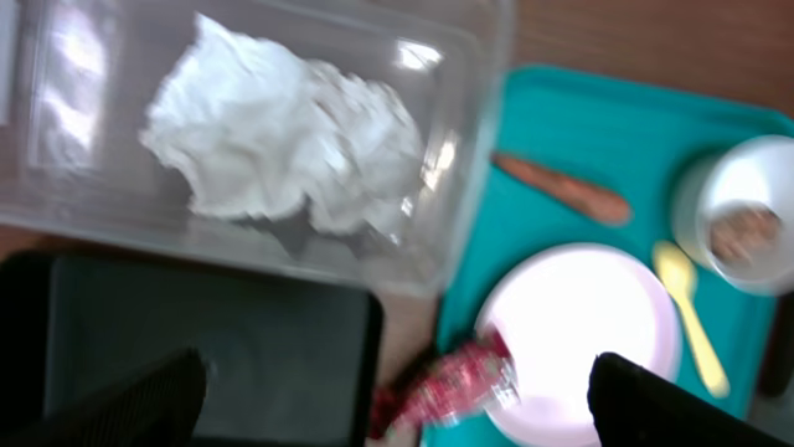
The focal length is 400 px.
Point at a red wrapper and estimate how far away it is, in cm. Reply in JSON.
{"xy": [467, 383], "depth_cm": 31.6}
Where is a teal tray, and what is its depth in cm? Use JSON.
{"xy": [615, 130], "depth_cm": 34.6}
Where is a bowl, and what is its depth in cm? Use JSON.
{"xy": [742, 178], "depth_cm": 33.9}
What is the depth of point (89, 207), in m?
0.298
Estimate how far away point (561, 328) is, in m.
0.361
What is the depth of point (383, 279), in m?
0.244
